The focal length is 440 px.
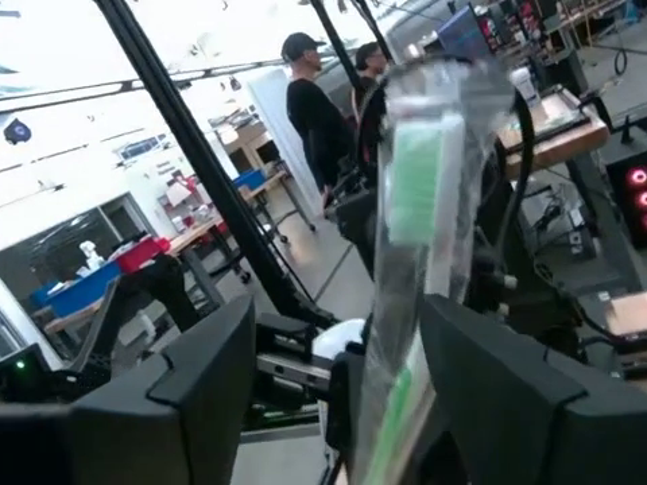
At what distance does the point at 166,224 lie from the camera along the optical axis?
4971 mm

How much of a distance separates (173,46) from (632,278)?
4337 mm

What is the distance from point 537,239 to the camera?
2380mm

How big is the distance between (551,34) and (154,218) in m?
5.520

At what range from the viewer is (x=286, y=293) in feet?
2.398

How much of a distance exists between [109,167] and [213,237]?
140.9 centimetres

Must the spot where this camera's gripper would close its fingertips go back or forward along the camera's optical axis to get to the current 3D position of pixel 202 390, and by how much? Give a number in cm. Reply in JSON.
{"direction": "back", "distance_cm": 4.6}

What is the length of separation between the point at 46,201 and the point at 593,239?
479.6 cm

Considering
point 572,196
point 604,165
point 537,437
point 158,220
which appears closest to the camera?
point 537,437

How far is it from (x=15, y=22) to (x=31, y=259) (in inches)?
95.01

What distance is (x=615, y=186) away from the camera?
2.179 metres

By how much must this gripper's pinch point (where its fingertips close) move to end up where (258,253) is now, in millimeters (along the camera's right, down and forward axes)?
(-114, 1, 607)

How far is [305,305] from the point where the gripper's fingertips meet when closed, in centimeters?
63.2

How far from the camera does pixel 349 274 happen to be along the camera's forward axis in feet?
13.327

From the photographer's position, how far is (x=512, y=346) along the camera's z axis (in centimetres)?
7.8

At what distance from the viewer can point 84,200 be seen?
15.224 feet

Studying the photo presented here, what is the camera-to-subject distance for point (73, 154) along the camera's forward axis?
459.3 centimetres

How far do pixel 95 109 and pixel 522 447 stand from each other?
5.510m

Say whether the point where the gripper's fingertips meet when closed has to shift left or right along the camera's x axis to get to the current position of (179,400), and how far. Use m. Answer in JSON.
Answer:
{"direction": "left", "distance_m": 0.024}

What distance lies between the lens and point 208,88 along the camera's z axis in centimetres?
503.3

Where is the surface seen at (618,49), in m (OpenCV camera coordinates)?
(3.876, -2.552, 5.892)

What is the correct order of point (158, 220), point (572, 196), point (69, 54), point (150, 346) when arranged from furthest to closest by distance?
point (158, 220) → point (150, 346) → point (69, 54) → point (572, 196)

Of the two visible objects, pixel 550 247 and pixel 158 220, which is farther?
pixel 158 220

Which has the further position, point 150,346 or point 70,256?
point 70,256

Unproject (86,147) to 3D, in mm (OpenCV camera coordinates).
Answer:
(-2620, -1052, 4684)

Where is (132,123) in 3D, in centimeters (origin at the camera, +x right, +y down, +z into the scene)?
(-224.9, -140.6, 501.7)

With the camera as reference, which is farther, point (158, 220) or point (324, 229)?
point (324, 229)
